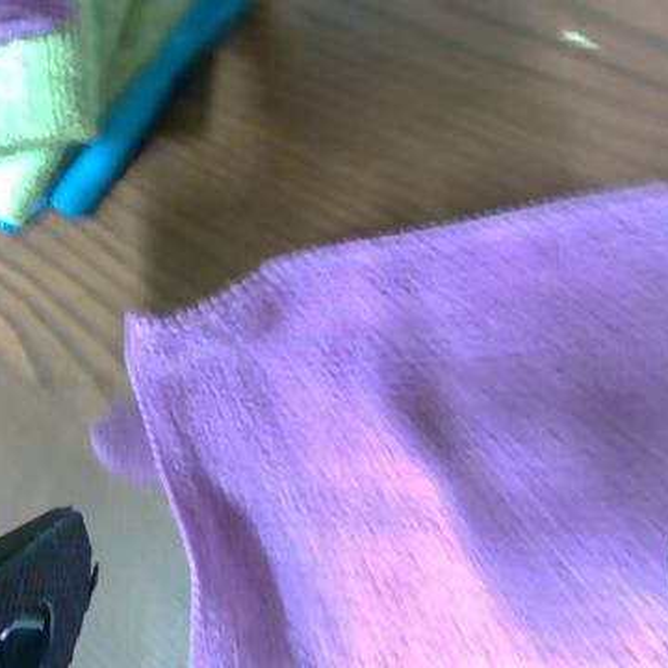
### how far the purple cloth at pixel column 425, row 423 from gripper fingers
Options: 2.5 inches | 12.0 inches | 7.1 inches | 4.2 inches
2.5 inches

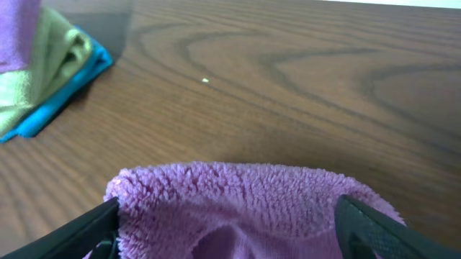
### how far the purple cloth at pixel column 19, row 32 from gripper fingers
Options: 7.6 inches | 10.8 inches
10.8 inches

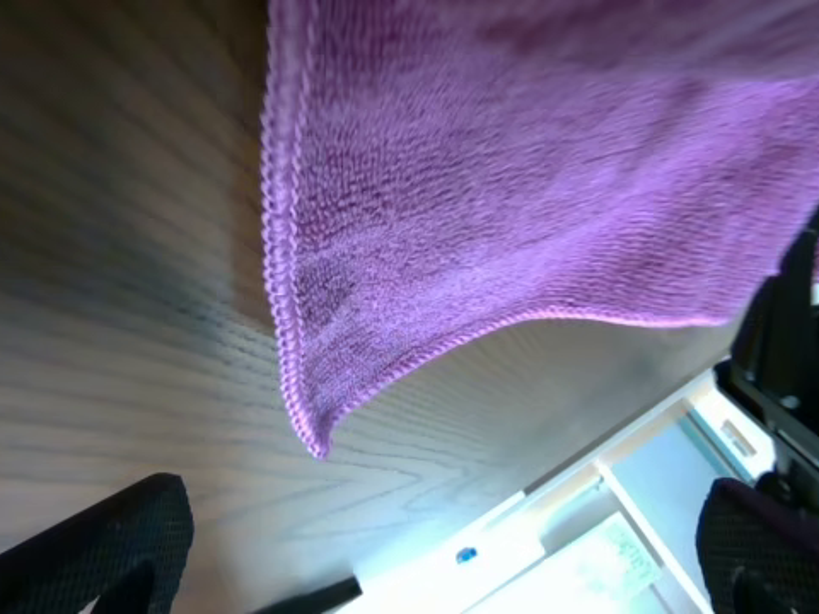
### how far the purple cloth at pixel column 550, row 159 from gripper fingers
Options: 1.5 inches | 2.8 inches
2.8 inches

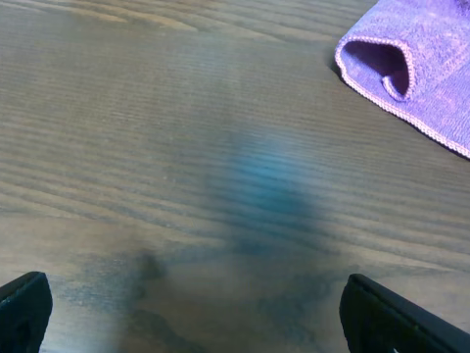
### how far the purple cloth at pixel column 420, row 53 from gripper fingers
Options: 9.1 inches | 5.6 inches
9.1 inches

